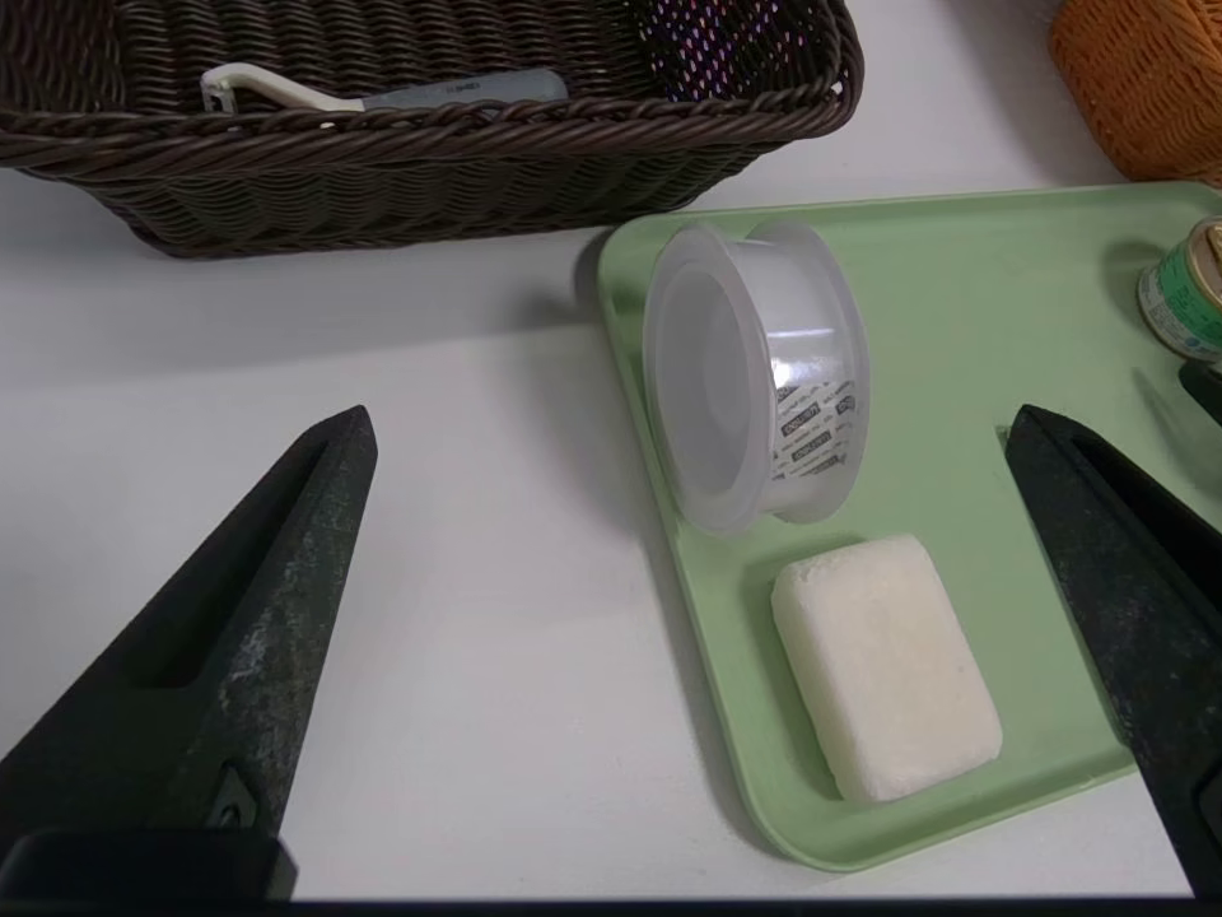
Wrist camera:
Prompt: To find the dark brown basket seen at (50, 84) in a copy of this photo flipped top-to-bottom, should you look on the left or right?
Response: left

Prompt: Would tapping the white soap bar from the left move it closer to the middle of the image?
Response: no

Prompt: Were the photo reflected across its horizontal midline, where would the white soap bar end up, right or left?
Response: right

